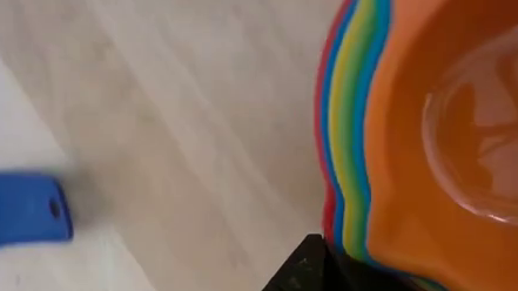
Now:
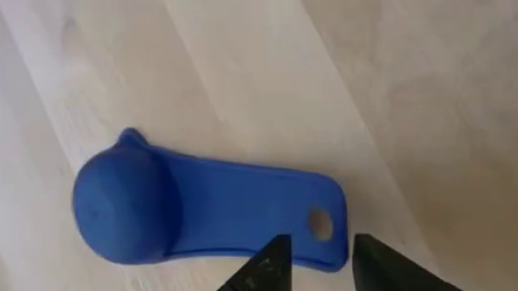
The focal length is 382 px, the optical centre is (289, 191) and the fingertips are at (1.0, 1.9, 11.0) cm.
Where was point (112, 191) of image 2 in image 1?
out of view
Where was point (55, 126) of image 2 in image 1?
out of view
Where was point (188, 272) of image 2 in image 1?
out of view
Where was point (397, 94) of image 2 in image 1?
[70, 118]
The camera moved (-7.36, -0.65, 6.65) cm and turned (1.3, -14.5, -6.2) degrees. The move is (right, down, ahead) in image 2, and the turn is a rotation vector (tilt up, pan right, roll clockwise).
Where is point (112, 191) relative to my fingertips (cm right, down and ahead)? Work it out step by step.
Same point in image 1: out of view, so can't triangulate
Estimated depth ≈ 13.0 cm
Right of the camera = (x - centre x) * depth / focal length = (112 - 289) * 13.0 / 382 = -6.0 cm
Down from the camera = (y - centre y) * depth / focal length = (191 - 191) * 13.0 / 382 = 0.0 cm
Offset = (right, down, depth) - fingertips = (-6.0, 0.0, 13.0) - (1.0, 1.9, 11.0) = (-7.0, -1.9, 2.0) cm
Between the fingers? no
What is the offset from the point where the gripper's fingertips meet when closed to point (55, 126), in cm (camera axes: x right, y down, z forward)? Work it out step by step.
Same point in image 1: out of view, so can't triangulate
Estimated depth ≈ 18.6 cm
Right of the camera = (x - centre x) * depth / focal length = (55 - 289) * 18.6 / 382 = -11.4 cm
Down from the camera = (y - centre y) * depth / focal length = (126 - 191) * 18.6 / 382 = -3.2 cm
Offset = (right, down, depth) - fingertips = (-11.4, -3.2, 18.6) - (1.0, 1.9, 11.0) = (-12.4, -5.1, 7.6) cm
Between the fingers? no
